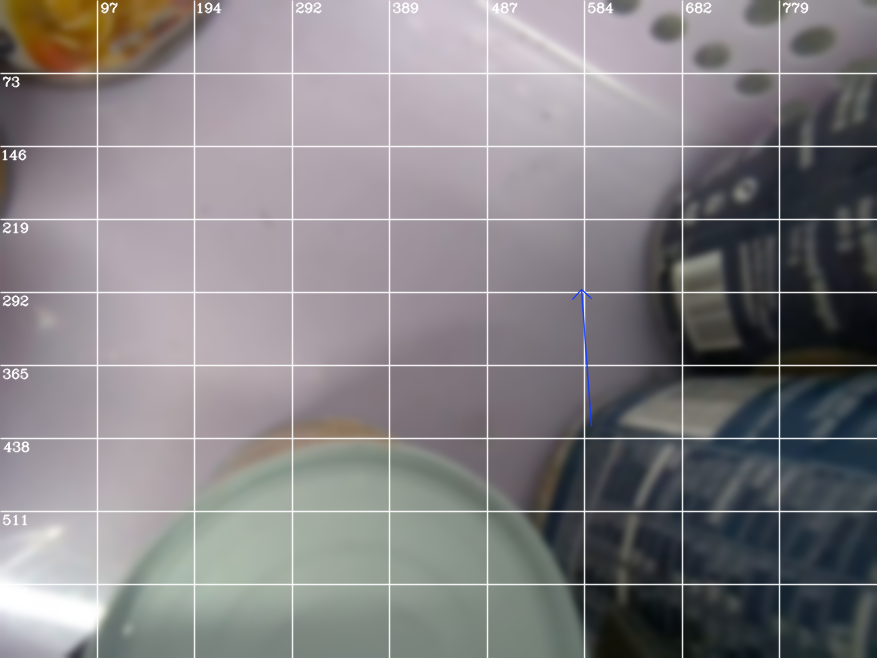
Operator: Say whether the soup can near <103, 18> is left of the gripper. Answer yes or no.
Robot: yes
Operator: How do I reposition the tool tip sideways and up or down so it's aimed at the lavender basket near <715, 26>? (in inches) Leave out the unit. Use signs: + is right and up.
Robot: +3, +4
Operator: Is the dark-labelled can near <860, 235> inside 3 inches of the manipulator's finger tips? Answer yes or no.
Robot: no
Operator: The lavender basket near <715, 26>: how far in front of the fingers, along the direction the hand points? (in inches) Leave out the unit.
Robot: 3
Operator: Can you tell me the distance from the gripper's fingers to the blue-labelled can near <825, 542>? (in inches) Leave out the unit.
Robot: 3
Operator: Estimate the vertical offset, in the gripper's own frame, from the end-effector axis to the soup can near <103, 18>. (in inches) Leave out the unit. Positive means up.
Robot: +4
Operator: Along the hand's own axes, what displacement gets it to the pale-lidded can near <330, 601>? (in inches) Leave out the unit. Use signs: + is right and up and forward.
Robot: +0, +1, -1
